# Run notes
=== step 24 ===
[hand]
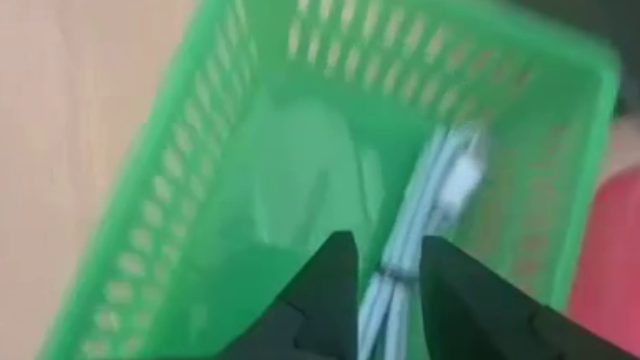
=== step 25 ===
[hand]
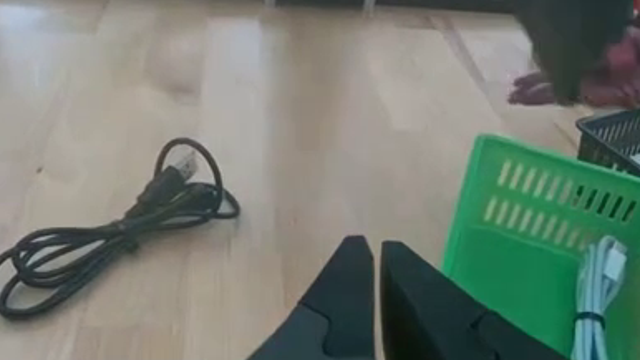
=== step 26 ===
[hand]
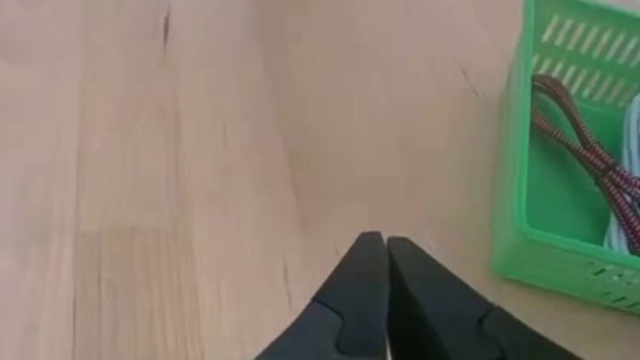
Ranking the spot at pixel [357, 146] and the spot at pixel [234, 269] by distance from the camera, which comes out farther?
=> the spot at pixel [357, 146]
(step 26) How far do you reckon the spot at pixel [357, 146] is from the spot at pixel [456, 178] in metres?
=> 0.051 m
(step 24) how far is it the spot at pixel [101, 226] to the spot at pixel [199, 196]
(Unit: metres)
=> 0.053 m
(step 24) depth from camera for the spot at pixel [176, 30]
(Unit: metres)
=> 0.193 m
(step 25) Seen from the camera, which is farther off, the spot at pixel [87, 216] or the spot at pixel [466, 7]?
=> the spot at pixel [466, 7]
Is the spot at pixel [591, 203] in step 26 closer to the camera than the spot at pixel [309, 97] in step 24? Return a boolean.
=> false
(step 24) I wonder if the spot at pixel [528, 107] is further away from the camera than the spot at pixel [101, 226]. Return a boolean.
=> true
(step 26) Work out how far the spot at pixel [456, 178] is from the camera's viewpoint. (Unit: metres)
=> 0.263 m
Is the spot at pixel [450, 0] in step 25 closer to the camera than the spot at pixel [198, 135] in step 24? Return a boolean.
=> false
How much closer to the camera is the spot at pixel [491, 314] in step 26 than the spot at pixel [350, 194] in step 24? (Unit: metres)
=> 0.114 m
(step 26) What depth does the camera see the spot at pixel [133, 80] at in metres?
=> 0.277 m
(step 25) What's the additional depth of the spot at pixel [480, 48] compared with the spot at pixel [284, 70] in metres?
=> 0.083 m
